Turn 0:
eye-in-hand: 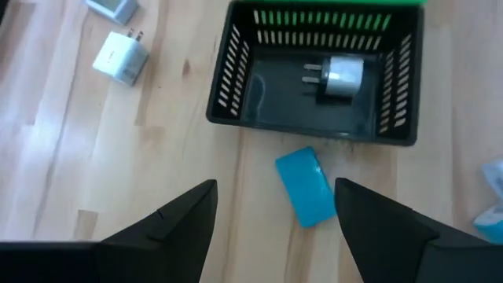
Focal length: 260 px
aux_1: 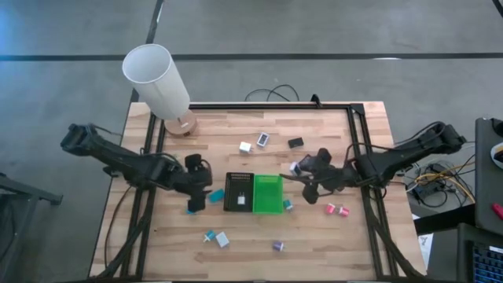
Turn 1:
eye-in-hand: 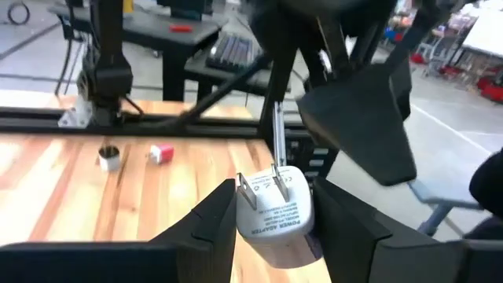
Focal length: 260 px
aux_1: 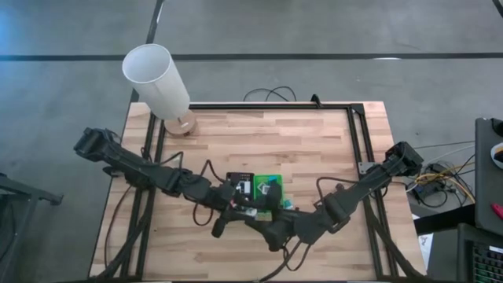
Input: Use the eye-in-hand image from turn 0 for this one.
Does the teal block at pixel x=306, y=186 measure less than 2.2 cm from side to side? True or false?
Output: false
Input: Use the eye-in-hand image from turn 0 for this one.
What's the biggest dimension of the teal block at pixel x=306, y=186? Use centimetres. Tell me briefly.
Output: Probably 6.2 cm.
